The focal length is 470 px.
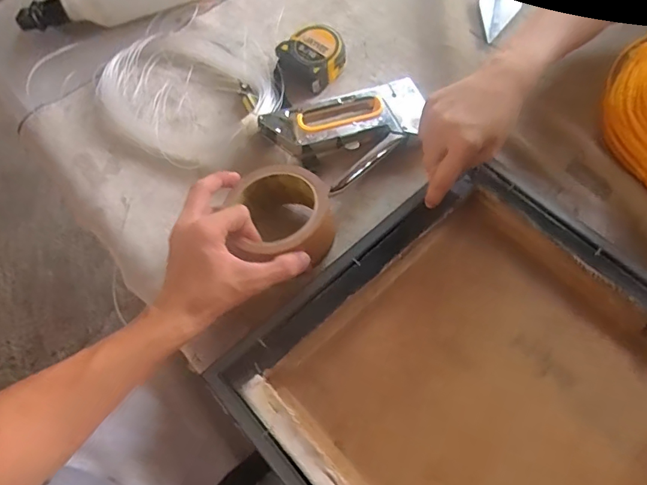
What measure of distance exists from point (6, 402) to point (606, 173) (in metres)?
0.552

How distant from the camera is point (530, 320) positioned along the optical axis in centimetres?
40.5

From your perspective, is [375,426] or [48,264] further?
[48,264]

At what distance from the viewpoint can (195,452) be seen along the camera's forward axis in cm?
42.0

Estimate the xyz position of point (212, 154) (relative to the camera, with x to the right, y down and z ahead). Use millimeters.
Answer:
(-121, -96, 518)

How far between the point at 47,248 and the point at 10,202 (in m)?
0.233

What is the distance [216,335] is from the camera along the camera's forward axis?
42.8 centimetres

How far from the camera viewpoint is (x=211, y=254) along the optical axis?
0.365 metres

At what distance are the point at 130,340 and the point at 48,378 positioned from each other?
56 millimetres

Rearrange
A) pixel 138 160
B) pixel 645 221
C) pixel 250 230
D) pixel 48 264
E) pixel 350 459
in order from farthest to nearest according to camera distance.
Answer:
1. pixel 48 264
2. pixel 138 160
3. pixel 645 221
4. pixel 250 230
5. pixel 350 459

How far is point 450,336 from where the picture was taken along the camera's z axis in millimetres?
406

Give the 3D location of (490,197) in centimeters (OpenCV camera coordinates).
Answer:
(15.7, -4.2, 44.4)

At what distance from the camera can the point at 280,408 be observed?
14.55 inches

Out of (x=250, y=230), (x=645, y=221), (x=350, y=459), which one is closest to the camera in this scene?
(x=350, y=459)

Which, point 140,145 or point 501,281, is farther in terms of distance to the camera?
point 140,145

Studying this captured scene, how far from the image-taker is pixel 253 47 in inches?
22.44

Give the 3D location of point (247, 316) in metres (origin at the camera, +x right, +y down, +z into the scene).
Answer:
(-0.069, 0.067, 0.428)

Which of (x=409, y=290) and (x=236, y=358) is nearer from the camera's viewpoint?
(x=236, y=358)

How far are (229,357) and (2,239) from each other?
130.7 centimetres

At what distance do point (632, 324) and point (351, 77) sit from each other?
385 millimetres

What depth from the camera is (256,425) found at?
1.192 ft

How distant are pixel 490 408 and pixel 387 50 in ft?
1.393

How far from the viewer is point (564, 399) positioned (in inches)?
14.98
